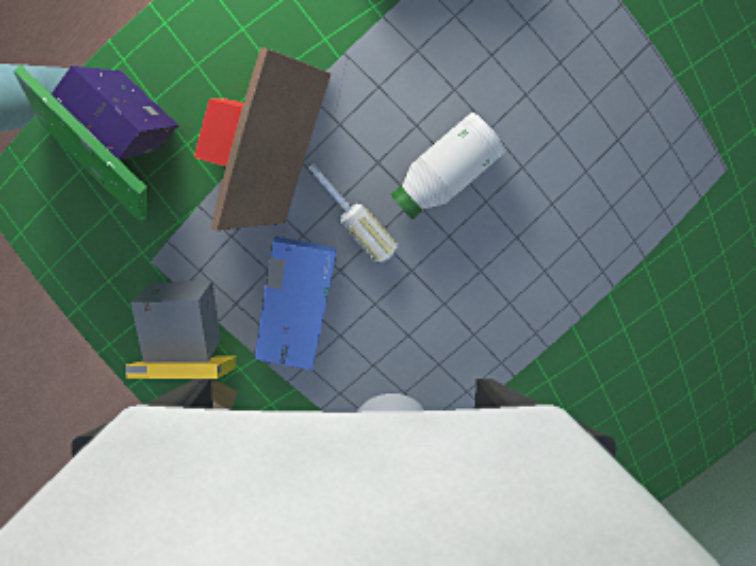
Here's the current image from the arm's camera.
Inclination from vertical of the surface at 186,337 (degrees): 90
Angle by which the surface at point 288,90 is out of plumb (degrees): 29
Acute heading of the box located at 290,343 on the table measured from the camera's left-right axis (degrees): 77
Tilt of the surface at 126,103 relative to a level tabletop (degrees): 89
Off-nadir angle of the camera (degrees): 20
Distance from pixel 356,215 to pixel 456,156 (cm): 10.4
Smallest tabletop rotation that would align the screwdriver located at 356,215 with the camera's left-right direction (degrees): 51
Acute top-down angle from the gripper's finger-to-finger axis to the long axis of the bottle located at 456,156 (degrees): 42
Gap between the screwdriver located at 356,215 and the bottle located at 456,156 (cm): 2.5
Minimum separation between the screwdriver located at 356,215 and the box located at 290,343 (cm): 2.0
